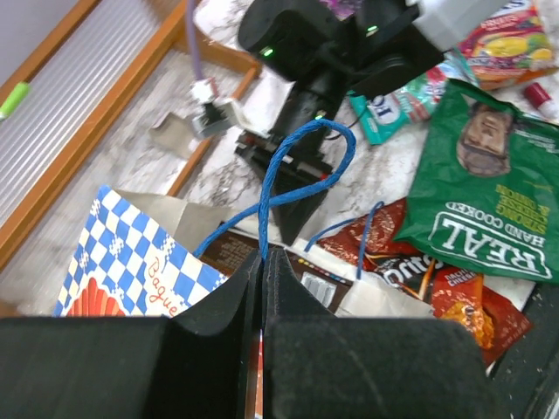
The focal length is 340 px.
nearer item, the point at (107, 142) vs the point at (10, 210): point at (10, 210)
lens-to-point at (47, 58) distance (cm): 40.3
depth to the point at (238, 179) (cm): 49.6
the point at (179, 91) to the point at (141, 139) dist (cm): 10.3
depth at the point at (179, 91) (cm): 56.3
